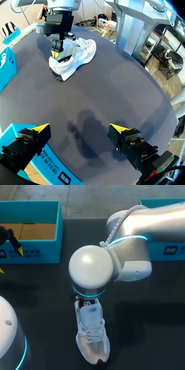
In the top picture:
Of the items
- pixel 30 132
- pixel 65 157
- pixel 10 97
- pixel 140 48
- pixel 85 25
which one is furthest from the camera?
pixel 85 25

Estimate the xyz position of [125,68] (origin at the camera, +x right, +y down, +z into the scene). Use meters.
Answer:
(0.176, -0.126, 0.397)

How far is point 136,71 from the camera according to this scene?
1.302 feet

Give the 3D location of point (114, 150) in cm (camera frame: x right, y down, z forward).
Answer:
(10.2, 23.0, 26.3)

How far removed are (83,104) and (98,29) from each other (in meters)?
2.368

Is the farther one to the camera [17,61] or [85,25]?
[85,25]

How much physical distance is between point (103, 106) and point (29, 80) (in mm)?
415

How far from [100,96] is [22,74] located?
0.498 m

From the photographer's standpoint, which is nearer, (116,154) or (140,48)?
(116,154)

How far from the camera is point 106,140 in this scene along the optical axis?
10.89 inches

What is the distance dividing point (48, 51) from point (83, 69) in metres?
0.298

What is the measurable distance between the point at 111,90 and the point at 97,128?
17.0cm

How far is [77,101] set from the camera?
1.077ft

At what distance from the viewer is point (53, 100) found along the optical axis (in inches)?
12.79

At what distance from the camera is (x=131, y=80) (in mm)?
373

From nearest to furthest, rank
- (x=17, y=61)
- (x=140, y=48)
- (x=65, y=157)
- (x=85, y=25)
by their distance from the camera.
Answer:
(x=65, y=157) → (x=17, y=61) → (x=140, y=48) → (x=85, y=25)

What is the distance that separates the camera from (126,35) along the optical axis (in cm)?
56.8

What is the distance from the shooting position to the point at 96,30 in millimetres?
1815

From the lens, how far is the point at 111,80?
36.8 centimetres

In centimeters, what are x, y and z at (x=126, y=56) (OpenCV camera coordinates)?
(21.5, -21.9, 43.2)

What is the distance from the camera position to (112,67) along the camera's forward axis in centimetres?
39.3

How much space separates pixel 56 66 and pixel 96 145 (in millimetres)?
345

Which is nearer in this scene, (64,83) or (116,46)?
(64,83)
